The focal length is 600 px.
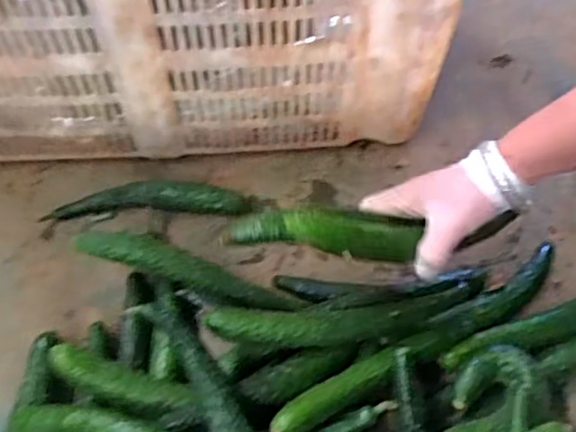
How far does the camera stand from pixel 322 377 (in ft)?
1.60

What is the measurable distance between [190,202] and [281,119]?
0.426 feet

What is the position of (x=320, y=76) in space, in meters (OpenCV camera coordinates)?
(0.032, -0.138, 0.595)

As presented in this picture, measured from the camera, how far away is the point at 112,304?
0.59 meters

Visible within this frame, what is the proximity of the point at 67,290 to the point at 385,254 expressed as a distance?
327mm

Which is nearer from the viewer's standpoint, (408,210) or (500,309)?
(408,210)

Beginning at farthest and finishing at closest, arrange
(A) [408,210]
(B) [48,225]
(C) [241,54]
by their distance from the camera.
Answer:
(B) [48,225] → (C) [241,54] → (A) [408,210]

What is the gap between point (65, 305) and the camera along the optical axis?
59.3cm

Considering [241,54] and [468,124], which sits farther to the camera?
[468,124]

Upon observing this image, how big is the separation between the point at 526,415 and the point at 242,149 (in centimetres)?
40.0

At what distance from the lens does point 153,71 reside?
0.56m

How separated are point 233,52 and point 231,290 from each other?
0.22 m

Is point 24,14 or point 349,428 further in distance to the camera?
point 24,14

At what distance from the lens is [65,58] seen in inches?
21.45

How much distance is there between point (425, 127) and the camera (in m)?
0.73

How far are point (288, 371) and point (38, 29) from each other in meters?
0.36

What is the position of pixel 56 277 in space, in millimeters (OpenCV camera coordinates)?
(-235, 63, 614)

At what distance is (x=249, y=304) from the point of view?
1.873ft

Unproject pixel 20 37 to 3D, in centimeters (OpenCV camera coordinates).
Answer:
(-23.2, -15.4, 52.2)

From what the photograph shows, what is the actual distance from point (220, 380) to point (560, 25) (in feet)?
2.33

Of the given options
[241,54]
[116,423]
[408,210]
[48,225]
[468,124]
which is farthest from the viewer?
[468,124]

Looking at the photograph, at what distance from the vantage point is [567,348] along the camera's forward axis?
540mm

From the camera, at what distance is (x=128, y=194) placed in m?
0.65
